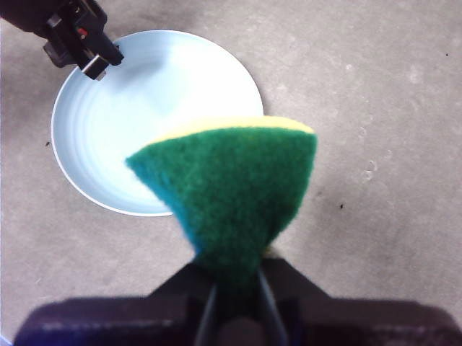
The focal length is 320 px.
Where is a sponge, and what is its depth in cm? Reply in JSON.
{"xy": [232, 176], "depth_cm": 8.8}
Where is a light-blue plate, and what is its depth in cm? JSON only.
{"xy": [175, 77], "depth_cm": 35.8}
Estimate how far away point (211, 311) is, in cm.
7.7
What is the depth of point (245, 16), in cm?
39.8
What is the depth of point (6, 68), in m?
0.358
